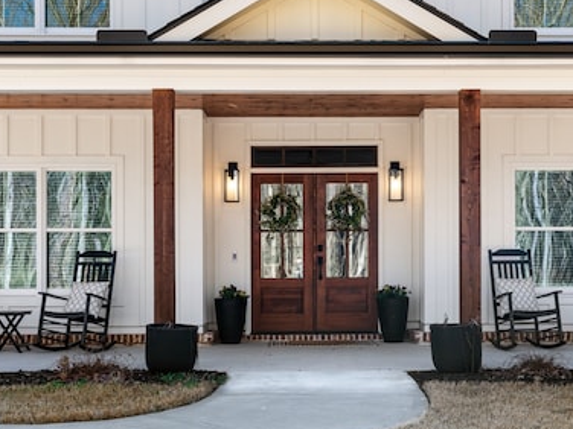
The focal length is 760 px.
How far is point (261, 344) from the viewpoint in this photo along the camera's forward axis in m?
10.0

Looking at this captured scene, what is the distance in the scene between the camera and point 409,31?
8.88 metres

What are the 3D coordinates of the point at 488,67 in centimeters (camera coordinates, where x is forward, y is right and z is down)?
(761, 206, -150)

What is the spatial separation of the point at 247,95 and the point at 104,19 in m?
2.82

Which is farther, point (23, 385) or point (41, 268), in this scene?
point (41, 268)

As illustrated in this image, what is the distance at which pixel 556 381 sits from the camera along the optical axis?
7101 millimetres

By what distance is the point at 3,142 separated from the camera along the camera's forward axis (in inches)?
398

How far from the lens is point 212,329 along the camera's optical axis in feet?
34.5

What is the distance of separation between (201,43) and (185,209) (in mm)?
2886

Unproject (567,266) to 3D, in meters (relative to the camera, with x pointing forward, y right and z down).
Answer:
(9.89, 3.73, 0.70)

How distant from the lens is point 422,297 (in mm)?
10093

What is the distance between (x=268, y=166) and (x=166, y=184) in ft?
9.44

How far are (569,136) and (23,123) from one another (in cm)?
716

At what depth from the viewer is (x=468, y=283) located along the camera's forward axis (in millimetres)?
7790

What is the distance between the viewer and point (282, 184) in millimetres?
10582

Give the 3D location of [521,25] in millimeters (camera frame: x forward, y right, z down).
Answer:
(9993, 3158, -2547)

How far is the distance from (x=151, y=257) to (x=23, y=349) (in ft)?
6.21

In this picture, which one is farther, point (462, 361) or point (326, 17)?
point (326, 17)

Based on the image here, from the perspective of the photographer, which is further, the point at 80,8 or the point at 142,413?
the point at 80,8

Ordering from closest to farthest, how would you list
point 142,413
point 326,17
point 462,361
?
point 142,413, point 462,361, point 326,17

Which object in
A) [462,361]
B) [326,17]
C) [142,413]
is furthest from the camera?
[326,17]

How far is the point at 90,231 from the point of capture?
33.2 ft

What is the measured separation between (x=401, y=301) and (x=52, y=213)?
15.5 feet
